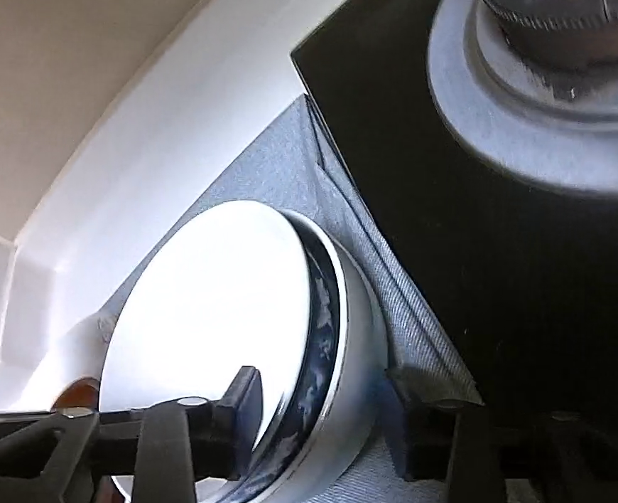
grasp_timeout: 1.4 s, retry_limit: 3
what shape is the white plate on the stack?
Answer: Round
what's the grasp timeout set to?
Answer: 1.4 s
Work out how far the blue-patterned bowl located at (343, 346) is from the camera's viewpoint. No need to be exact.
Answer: Close to 14 centimeters.
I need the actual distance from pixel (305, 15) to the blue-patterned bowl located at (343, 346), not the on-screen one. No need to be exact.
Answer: approx 31 centimeters
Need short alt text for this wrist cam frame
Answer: Stacked dishes on a grey cloth beside a black stovetop
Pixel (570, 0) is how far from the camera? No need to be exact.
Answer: The camera is 16 centimeters from pixel (570, 0).
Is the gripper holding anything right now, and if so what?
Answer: Nothing clearly gripped; the jaws are around the rim of the stacked dishes
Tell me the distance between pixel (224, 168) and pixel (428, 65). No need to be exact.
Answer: roughly 14 centimeters
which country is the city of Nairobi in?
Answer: Kenya
